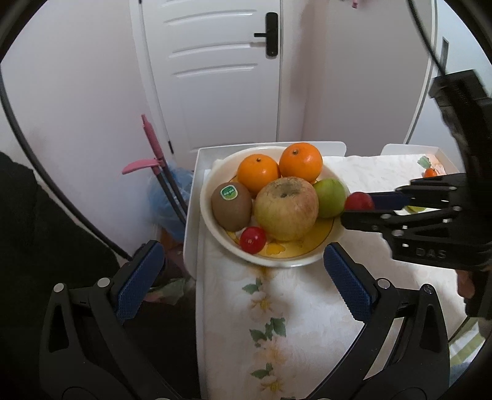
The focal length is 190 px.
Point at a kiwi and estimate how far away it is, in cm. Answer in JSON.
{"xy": [231, 205], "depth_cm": 21.5}
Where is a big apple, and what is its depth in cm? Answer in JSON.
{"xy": [286, 209], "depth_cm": 17.9}
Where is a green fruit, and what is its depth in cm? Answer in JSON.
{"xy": [331, 197], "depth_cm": 20.7}
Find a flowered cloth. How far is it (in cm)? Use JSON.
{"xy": [277, 323], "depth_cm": 15.5}
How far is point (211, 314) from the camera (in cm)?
16.1
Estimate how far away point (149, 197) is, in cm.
84.4
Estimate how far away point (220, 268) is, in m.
0.20
